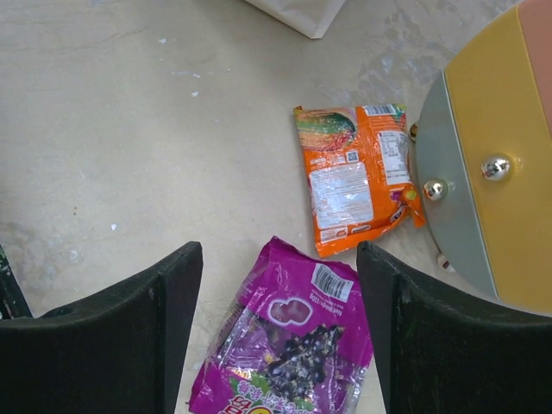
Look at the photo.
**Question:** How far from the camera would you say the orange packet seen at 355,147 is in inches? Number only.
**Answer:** 14.0

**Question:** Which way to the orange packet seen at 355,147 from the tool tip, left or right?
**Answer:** right

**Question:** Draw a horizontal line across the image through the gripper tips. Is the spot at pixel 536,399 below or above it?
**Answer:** below

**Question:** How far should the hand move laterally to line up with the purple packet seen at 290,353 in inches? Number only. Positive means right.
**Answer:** 0.3

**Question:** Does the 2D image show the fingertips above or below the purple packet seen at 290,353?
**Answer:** above

